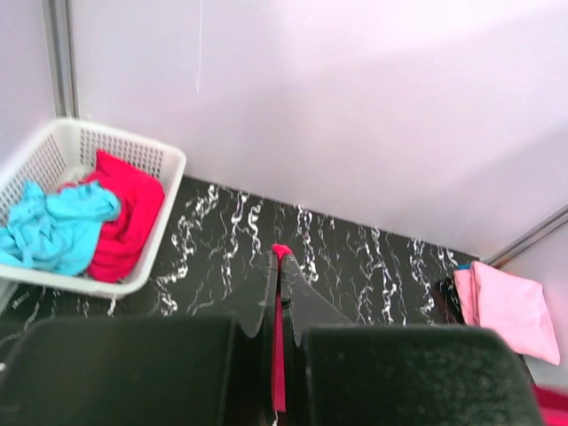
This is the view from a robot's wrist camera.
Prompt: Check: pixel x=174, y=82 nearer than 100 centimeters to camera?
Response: Yes.

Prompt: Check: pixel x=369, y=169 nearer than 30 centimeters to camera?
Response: No.

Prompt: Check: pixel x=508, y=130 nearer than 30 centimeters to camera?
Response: No.

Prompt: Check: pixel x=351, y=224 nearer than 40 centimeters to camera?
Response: No.

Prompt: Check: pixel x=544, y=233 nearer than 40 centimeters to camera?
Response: No.

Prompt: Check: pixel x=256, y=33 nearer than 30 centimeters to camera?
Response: No.

